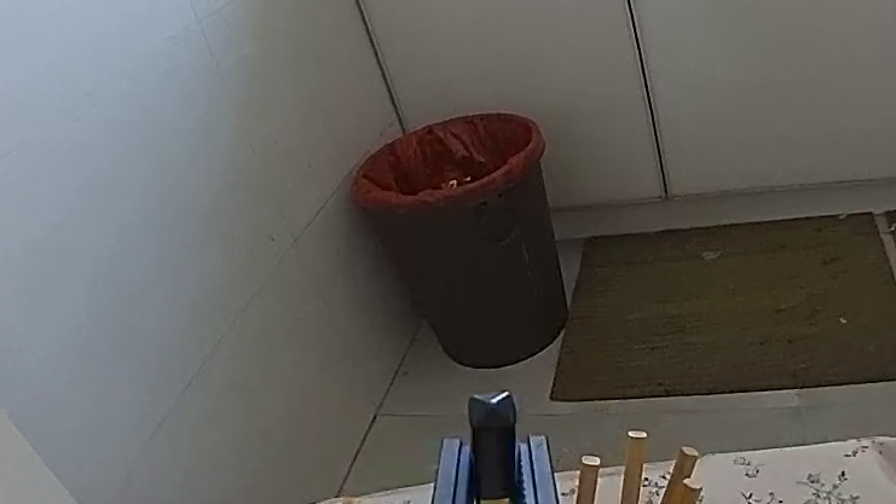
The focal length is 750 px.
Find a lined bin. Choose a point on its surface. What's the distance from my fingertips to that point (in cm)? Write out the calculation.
Where the fingertips would meet: at (501, 487), depth ≈ 12.9 cm
Lined bin: at (473, 233), depth ≈ 92.9 cm
Ahead = object depth - fingertip depth = 92.9 - 12.9 = 80.0 cm
Right of the fingertips ≈ -2.9 cm
Down from the fingertips ≈ -9.6 cm
Total distance = √(ahead² + right² + down²) = √(80.0² + (-2.9)² + (-9.6)²) = 80.6 cm
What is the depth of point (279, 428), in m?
0.846
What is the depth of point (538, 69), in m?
1.066
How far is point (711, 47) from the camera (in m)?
0.977
